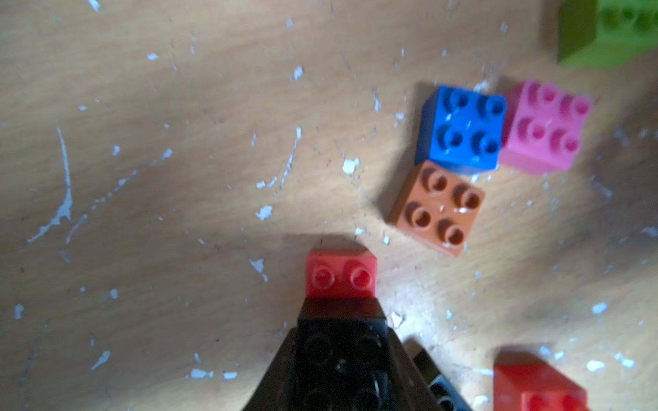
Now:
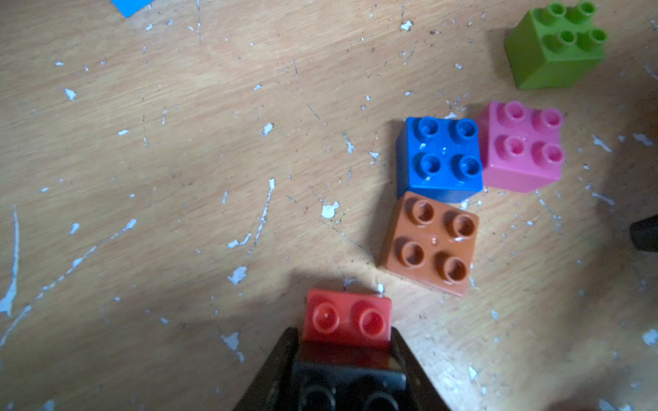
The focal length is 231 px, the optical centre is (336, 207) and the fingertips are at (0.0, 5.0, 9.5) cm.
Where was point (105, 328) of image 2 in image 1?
[152, 241]
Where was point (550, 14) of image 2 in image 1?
out of view
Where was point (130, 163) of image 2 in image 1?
[161, 92]
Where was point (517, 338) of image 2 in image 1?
[491, 294]
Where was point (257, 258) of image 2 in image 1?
[282, 200]
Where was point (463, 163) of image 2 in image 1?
[483, 141]
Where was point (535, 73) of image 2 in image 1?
[581, 50]
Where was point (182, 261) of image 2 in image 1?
[216, 194]
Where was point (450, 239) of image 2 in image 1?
[456, 210]
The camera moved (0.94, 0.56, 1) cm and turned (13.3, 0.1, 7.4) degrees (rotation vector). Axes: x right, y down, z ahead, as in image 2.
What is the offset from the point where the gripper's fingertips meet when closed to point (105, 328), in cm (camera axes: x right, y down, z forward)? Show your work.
Same point in image 1: (152, 241)
Lens distortion: small
Corrected for the turn = (152, 241) rotated by (-13.3, -0.1, -7.4) degrees = (147, 325)
Parallax in x = 147 - 105 = 42 px
Pixels from centre = 147 - 336 = -189 px
Depth = (focal length * move right - pixels from centre * move ahead) / parallax = (231 * 0.94 - (-189) * 1) / 42 = (217.14 - (-189)) / 42 = 406.14 / 42 = 9.7 cm
Right of the camera: about -9.7 cm
Down from the camera: about 4.8 cm
From the fingertips = (right, down, depth) - fingertips = (-9.7, 4.8, 9.7) - (0.0, 5.0, 9.5) = (-9.7, -0.2, 0.2) cm
Between the fingers? no
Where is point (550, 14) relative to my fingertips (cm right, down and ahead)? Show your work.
Same point in image 1: out of view, so can't triangulate
Depth by eye: about 11.2 cm
Right of the camera: about 10.4 cm
Down from the camera: about -8.8 cm
From the fingertips = (right, down, depth) - fingertips = (10.4, -8.8, 11.2) - (0.0, 5.0, 9.5) = (10.4, -13.8, 1.7) cm
Between the fingers? no
